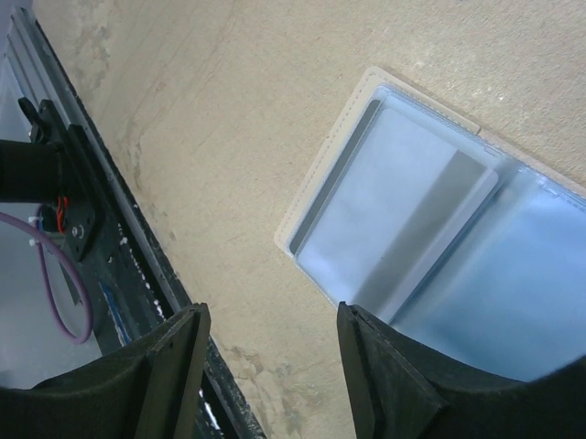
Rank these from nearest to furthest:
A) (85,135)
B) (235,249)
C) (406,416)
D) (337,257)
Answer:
1. (406,416)
2. (337,257)
3. (235,249)
4. (85,135)

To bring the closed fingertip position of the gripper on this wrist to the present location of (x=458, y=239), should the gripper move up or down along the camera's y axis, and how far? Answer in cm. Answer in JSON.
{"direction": "up", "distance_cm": 2.1}

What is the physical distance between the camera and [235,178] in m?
0.251

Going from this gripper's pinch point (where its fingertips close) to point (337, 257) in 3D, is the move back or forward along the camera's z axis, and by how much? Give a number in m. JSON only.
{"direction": "forward", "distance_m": 0.043}

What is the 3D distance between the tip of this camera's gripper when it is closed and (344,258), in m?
0.053

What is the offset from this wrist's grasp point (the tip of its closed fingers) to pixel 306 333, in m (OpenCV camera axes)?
(0.015, 0.034, 0.069)

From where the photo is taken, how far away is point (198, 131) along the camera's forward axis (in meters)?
0.276

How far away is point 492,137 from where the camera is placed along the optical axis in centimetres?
15.3

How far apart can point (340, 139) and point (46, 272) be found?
0.426 meters

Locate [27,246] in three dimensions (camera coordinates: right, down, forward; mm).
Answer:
(-349, 36, 506)

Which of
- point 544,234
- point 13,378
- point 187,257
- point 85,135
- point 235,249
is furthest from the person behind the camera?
point 13,378

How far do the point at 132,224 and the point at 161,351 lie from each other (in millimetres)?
277

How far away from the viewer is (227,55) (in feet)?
0.833

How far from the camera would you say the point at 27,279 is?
0.509 meters

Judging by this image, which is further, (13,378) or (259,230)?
(13,378)

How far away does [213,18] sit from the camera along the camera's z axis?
0.262m

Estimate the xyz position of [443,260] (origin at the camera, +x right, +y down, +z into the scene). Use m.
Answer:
(0.060, 0.016, 0.162)

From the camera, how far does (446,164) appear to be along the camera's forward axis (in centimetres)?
16.0

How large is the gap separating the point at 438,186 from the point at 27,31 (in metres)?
0.587

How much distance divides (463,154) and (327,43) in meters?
0.093

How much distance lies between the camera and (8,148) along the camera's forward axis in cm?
36.6

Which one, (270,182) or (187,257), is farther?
(187,257)

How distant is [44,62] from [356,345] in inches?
20.95

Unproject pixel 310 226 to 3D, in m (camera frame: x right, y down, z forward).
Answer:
(0.009, 0.004, 0.202)

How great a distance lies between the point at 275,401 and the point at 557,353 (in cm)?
15.2

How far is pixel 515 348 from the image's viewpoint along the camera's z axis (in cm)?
14.7

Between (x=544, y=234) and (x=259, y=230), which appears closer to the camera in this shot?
(x=544, y=234)
